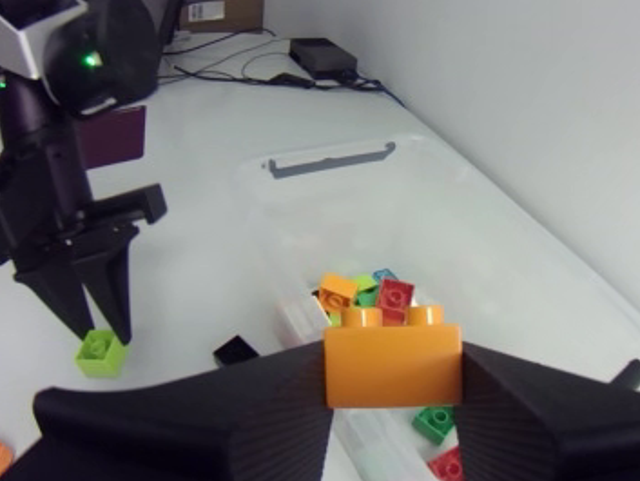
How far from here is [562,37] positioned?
460 millimetres

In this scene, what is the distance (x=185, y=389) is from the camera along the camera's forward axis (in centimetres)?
6.2

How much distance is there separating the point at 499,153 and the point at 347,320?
0.645 meters

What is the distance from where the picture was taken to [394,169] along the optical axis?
0.378 m

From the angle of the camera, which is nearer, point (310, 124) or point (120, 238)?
point (120, 238)

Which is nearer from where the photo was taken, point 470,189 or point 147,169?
point 470,189

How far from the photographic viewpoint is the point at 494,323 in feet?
1.030

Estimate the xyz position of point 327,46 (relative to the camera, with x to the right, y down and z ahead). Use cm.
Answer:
(0.3, -54.7, 108.0)

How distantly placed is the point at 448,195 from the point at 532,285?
0.111 m

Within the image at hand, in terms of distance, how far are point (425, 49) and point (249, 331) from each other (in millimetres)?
681

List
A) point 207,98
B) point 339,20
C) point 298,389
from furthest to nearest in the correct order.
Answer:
point 339,20, point 207,98, point 298,389

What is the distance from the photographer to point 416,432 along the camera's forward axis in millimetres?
325

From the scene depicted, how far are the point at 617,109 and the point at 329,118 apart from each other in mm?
546

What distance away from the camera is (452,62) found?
71.4cm

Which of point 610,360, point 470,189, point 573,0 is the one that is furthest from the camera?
point 573,0

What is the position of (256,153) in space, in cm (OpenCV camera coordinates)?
(-11.0, -14.5, 68.4)

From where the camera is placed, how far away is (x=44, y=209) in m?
0.210

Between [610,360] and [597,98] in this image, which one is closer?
[610,360]

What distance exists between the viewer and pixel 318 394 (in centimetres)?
9.1

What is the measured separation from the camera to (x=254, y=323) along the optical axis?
415 millimetres

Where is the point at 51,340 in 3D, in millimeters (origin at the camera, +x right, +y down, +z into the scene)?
(-300, 105, 374)

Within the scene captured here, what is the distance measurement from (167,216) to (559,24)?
615mm

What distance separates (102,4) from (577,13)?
0.559m
